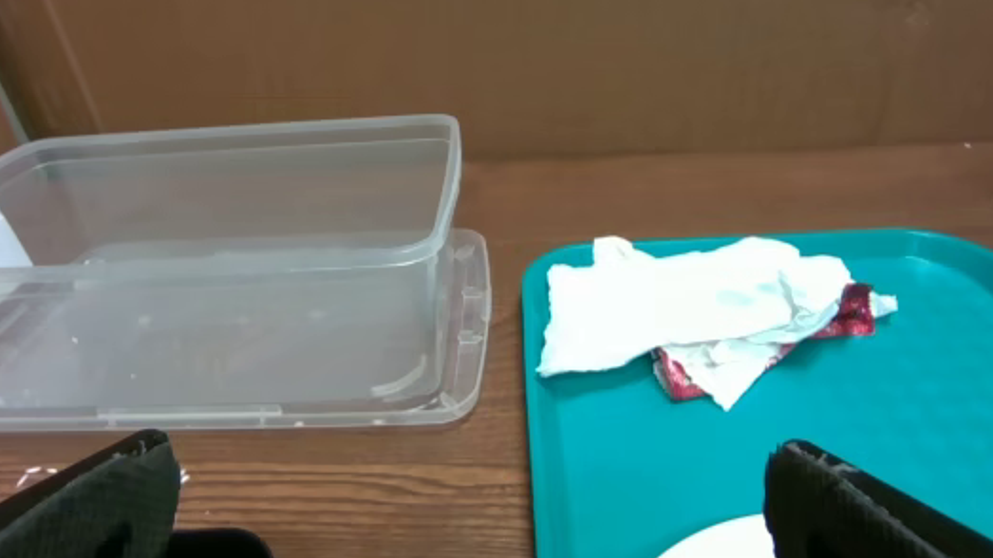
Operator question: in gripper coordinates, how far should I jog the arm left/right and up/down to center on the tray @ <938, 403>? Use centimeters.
Right: 23.0 cm / down: 13.1 cm
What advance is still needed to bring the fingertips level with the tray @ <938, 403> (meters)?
0.168 m
